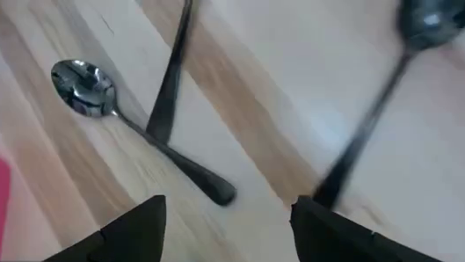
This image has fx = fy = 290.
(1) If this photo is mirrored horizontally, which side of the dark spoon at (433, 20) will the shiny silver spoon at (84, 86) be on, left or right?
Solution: right
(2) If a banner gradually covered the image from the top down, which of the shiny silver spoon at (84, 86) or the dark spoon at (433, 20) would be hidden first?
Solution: the dark spoon
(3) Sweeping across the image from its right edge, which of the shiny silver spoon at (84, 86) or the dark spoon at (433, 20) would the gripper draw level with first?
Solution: the dark spoon
